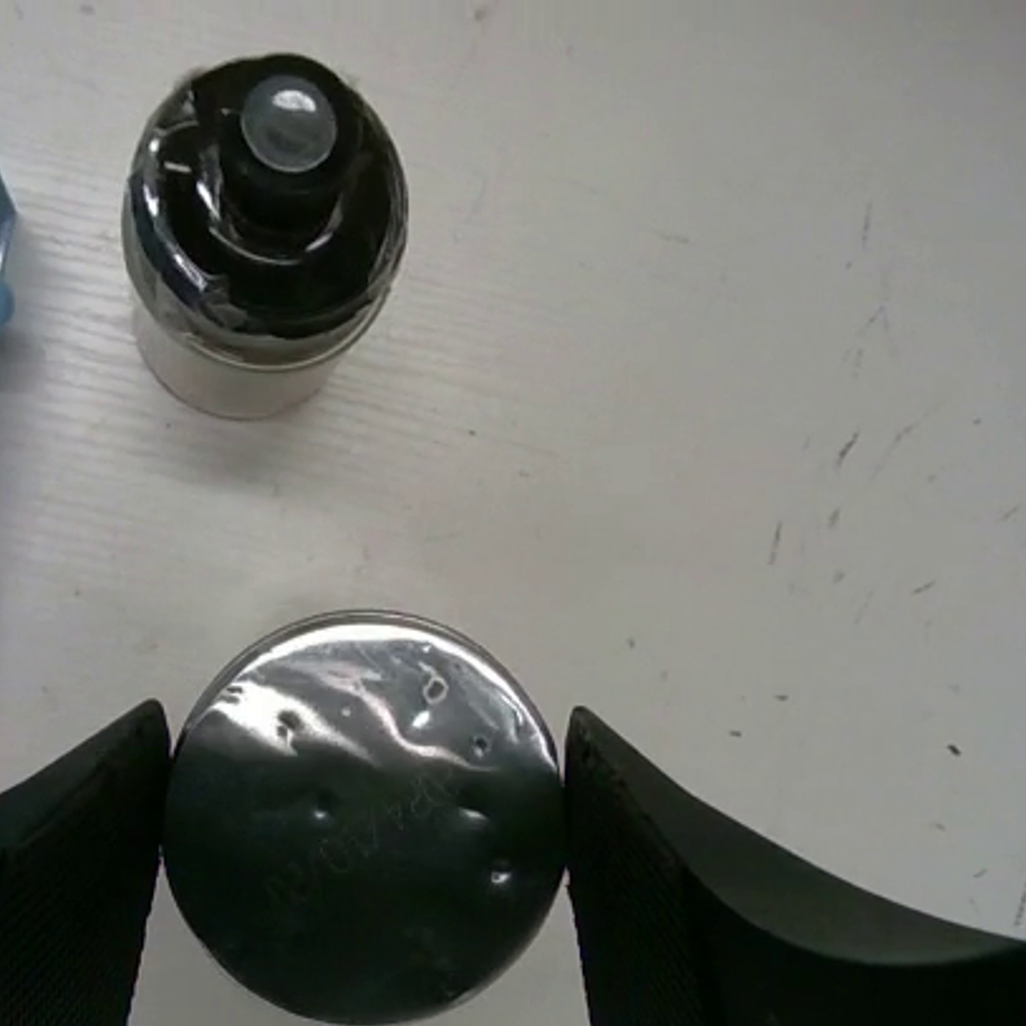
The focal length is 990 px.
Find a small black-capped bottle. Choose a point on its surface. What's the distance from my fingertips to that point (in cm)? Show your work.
Where the fingertips would meet: at (367, 729), depth: about 14.9 cm
Small black-capped bottle: at (265, 207), depth: about 18.5 cm
Forward = object depth - fingertip depth = 18.5 - 14.9 = 3.6 cm
Right of the fingertips: about -2.1 cm
Down from the fingertips: about -9.4 cm
Distance = sqrt(forward^2 + right^2 + down^2) = sqrt(3.6^2 + (-2.1)^2 + (-9.4)^2) = 10.3 cm
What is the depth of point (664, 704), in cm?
34.5
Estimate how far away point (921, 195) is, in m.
0.358
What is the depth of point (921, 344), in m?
0.361
